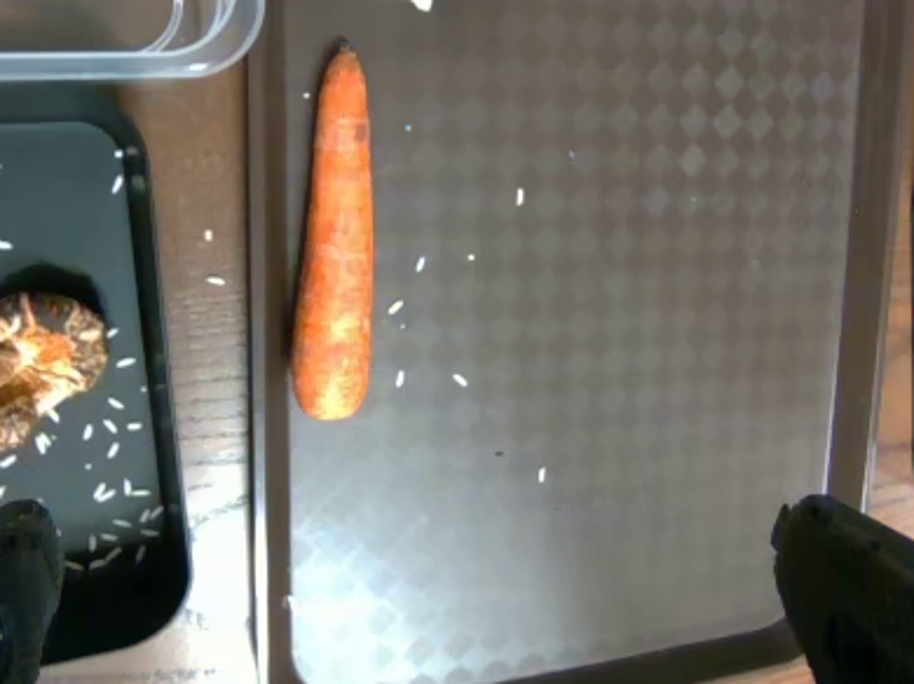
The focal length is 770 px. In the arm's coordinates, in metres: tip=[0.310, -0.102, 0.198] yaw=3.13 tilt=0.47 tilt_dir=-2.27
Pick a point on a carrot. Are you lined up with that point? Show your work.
Carrot: pixel (333, 305)
Where the gripper would land: (255, 309)
Error right in the image ≈ 0.026 m
Error up in the image ≈ 0.003 m
Image right, in the arm's axes = (cos(yaw), sin(yaw)) = (cos(3.13), sin(3.13)) = (-1.000, 0.012)
Image up, in the arm's axes = (-sin(yaw), cos(yaw)) = (-0.012, -1.000)
Move = error right · image right + error up · image up = 0.026 · (-1.000, 0.012) + 0.003 · (-0.012, -1.000) = (-0.026, -0.003) m
New position = tip + move = (0.310, -0.102) + (-0.026, -0.003) = (0.284, -0.105) m
Length of the move = √((-0.026)² + (-0.003)²) = 0.026 m
Lined up (within 0.02 m)? 0.026 ≥ 0.02, so no
